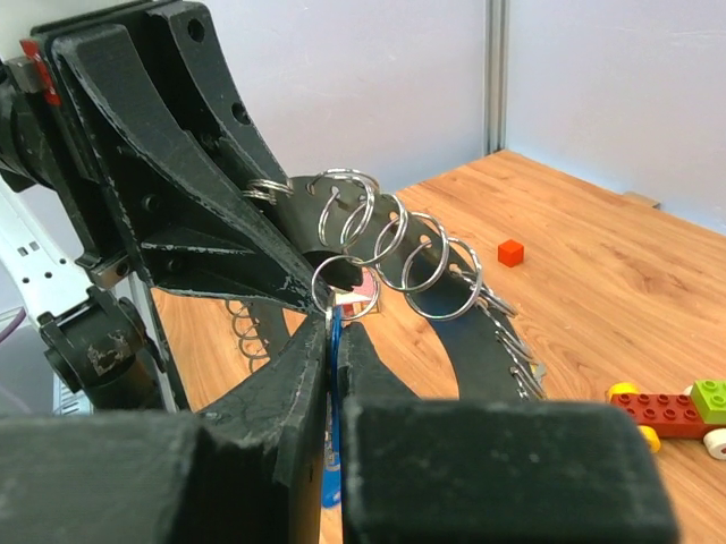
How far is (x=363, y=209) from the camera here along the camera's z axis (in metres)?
0.144

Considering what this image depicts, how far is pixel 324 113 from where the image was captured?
32.03 inches

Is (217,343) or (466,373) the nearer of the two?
(466,373)

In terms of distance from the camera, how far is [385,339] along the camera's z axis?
22.83 inches

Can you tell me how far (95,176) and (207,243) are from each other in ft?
0.144

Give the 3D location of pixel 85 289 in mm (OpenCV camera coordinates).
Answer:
(-265, 17, 457)

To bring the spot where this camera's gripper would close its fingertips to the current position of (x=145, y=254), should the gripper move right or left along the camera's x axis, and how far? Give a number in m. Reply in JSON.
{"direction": "left", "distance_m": 0.077}

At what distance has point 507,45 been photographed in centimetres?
88.9

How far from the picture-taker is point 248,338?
0.599m

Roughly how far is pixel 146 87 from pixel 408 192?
73.7cm

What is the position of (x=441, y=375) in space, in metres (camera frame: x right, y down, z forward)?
(0.084, 0.112, 0.526)

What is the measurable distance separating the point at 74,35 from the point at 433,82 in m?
0.819

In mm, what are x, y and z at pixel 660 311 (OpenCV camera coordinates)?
(341, 45, 560)

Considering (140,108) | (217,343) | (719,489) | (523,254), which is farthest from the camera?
(523,254)

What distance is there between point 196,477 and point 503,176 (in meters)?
0.902

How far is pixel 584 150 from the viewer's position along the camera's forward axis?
2.705 feet

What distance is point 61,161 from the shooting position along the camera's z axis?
0.165 m

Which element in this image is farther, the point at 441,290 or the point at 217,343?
the point at 217,343

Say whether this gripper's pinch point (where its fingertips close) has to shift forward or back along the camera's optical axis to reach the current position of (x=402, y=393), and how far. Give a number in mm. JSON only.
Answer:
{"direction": "back", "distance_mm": 64}

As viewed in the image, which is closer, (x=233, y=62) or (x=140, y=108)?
(x=140, y=108)

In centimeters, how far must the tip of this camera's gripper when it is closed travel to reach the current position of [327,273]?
3.5

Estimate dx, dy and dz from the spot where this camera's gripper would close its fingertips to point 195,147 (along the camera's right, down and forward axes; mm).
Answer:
(-49, -60, 17)

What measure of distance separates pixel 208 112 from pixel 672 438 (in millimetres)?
466

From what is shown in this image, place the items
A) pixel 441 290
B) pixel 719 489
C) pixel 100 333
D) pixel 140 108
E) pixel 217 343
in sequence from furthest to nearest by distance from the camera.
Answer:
pixel 217 343 → pixel 100 333 → pixel 719 489 → pixel 140 108 → pixel 441 290

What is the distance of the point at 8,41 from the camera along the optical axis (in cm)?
14.6

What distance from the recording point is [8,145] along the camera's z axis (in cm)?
19.2

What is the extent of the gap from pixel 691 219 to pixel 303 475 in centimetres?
80.2
